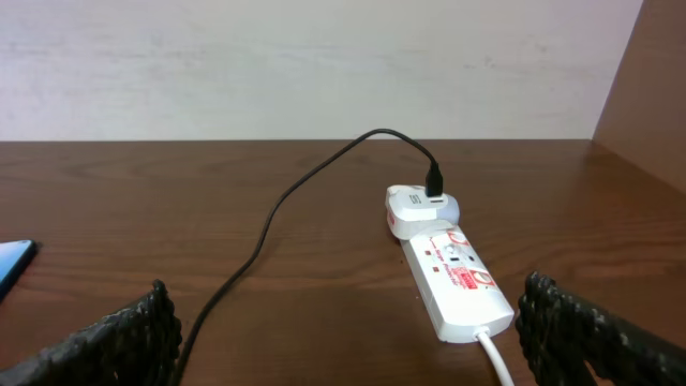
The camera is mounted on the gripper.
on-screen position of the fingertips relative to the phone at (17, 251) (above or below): below
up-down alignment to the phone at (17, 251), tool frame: down 5 inches
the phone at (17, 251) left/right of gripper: left
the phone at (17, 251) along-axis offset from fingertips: 8 inches
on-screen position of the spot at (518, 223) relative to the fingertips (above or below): above
